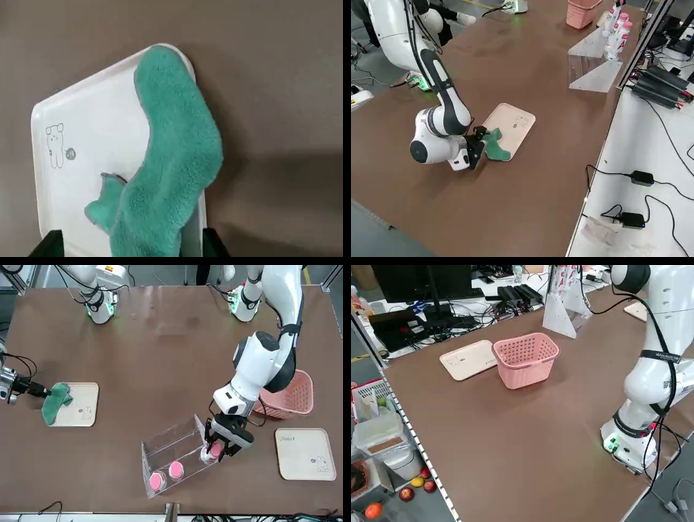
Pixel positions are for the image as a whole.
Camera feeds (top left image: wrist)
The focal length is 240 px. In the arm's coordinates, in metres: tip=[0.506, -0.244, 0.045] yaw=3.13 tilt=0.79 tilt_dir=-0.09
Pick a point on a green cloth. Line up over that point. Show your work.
Green cloth: at (165, 170)
Going straight down, the gripper lands at: (144, 226)
Gap right in the picture ~ 0.012 m
Gap up in the picture ~ 0.039 m
Picture right, in the arm's axes = (cos(yaw), sin(yaw)) = (cos(3.13), sin(3.13)) = (-1.000, 0.012)
Picture up, in the arm's axes = (-sin(yaw), cos(yaw)) = (-0.012, -1.000)
Move = gap right * picture right + gap up * picture up = 0.012 * (-1.000, 0.012) + 0.039 * (-0.012, -1.000) = (-0.012, -0.039) m
Goal = tip + move = (0.506, -0.244) + (-0.012, -0.039) = (0.494, -0.283) m
Length of the move = sqrt((-0.012)**2 + (-0.039)**2) = 0.041 m
Lined up before moving (within 0.02 m)? 0.041 >= 0.02, so no
